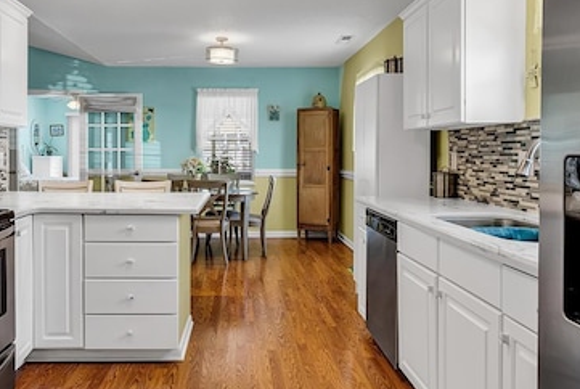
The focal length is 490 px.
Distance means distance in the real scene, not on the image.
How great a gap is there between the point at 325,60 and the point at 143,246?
4.51m

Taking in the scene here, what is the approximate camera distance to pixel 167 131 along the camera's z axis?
6739 mm

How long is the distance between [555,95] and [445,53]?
5.95 ft

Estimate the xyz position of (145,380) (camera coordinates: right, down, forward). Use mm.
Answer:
(-754, 955, 2519)

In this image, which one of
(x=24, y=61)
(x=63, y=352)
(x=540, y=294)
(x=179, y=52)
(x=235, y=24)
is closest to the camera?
(x=540, y=294)

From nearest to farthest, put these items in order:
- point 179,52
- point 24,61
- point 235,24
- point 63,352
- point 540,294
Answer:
1. point 540,294
2. point 63,352
3. point 24,61
4. point 235,24
5. point 179,52

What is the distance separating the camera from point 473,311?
186 cm

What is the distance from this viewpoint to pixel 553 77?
3.36 ft

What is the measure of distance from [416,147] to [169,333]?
2.20m

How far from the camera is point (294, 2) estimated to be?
4.00 meters

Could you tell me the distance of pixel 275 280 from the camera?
457 cm

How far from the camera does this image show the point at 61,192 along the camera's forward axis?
12.5ft

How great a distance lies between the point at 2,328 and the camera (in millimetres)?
2144

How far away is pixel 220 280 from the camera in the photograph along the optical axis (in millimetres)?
4496

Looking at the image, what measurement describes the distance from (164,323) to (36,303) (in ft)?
2.32

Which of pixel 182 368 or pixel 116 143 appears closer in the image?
pixel 182 368

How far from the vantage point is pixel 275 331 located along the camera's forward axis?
10.8 ft

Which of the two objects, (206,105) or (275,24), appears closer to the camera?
(275,24)

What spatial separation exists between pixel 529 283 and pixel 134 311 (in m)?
1.93

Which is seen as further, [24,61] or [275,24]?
[275,24]

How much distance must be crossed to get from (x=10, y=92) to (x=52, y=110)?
14.4 feet

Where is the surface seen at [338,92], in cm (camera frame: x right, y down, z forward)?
(65, -144, 698)

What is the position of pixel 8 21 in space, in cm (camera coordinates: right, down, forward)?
(-178, -109, 286)
